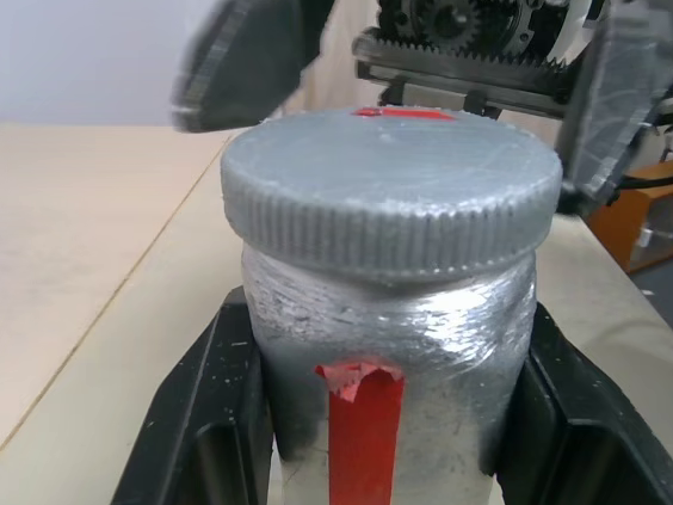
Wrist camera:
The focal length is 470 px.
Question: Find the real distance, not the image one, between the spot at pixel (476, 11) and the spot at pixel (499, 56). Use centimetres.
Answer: 1.2

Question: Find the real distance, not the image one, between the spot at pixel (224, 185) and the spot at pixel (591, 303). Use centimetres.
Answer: 30.1

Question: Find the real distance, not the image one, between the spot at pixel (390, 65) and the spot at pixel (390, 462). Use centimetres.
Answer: 10.3

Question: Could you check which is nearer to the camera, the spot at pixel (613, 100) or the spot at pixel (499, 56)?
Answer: spot at pixel (613, 100)

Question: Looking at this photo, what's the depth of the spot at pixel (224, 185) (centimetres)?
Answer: 6.1

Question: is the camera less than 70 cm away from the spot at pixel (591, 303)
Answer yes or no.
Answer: yes

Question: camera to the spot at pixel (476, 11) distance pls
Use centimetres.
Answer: 11.6

